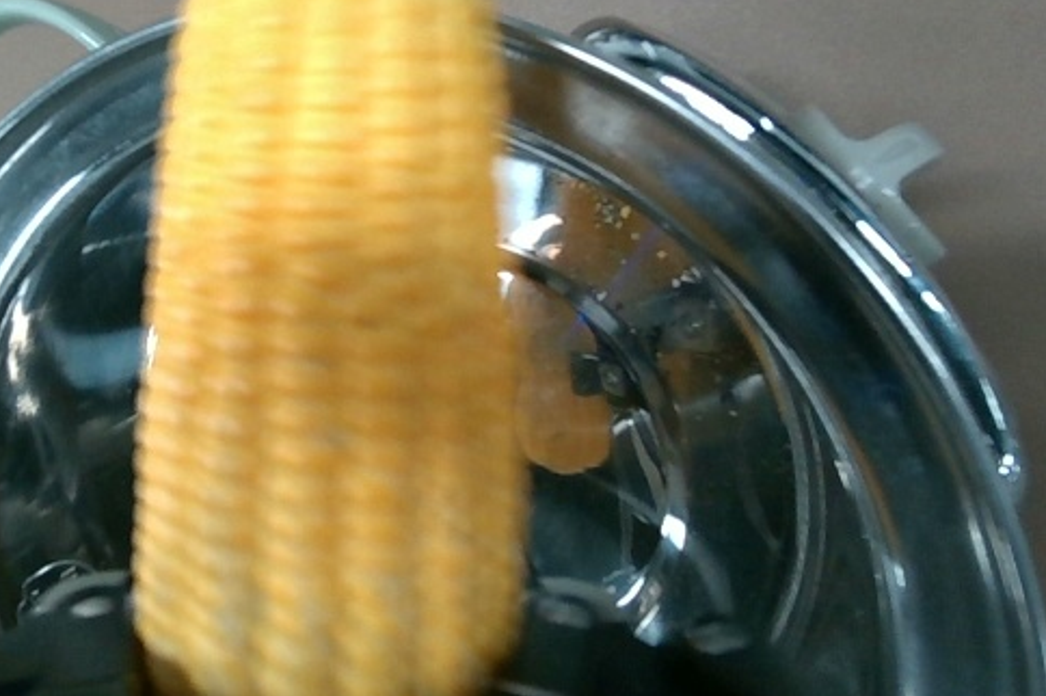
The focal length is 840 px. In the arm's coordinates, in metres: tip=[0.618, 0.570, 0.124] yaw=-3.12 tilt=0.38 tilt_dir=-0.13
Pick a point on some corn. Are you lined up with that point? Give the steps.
Corn: pixel (333, 513)
Spot straight below the gripper: (504, 392)
Offset right in the image ≈ 0.027 m, after correcting for the viewing angle (in raw pixels, the point is left of the landing spot)
Offset up in the image ≈ 0.031 m, after correcting for the viewing angle (in raw pixels, the point is below the landing spot)
Image right, in the arm's axes = (cos(yaw), sin(yaw)) = (cos(-3.12), sin(-3.12)) = (-1.000, -0.022)
Image up, in the arm's axes = (-sin(yaw), cos(yaw)) = (0.022, -1.000)
Move = offset right × image right + offset up × image up = 0.027 × (-1.000, -0.022) + 0.031 × (0.022, -1.000) = (-0.026, -0.032) m
New position = tip + move = (0.618, 0.570) + (-0.026, -0.032) = (0.592, 0.538) m
Distance to move = √((-0.026)² + (-0.032)²) = 0.041 m
Lined up (within 0.02 m)? 0.041 ≥ 0.02, so no
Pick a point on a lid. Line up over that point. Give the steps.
Lid: pixel (766, 426)
Spot straight below the gripper: (504, 392)
Offset right in the image ≈ 0.077 m
Offset up in the image ≈ 0.022 m, after correcting for the viewing angle (in raw pixels, the point is below the landing spot)
Image right, in the arm's axes = (cos(yaw), sin(yaw)) = (cos(-3.12), sin(-3.12)) = (-1.000, -0.022)
Image up, in the arm's axes = (-sin(yaw), cos(yaw)) = (0.022, -1.000)
Move = offset right × image right + offset up × image up = 0.077 × (-1.000, -0.022) + 0.022 × (0.022, -1.000) = (-0.077, -0.024) m
New position = tip + move = (0.618, 0.570) + (-0.077, -0.024) = (0.541, 0.546) m
Distance to move = √((-0.077)² + (-0.024)²) = 0.081 m
Lined up to begin with (within 0.02 m)? 0.081 ≥ 0.02, so no
